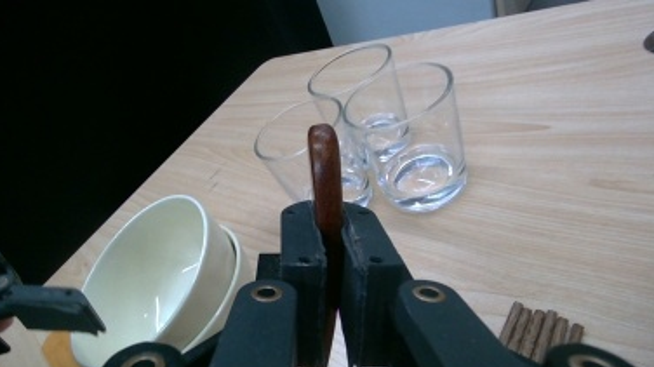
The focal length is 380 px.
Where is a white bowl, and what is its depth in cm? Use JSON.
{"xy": [160, 277], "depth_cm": 28.8}
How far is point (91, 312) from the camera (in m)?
0.167
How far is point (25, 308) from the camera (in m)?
0.166
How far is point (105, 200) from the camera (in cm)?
126.7
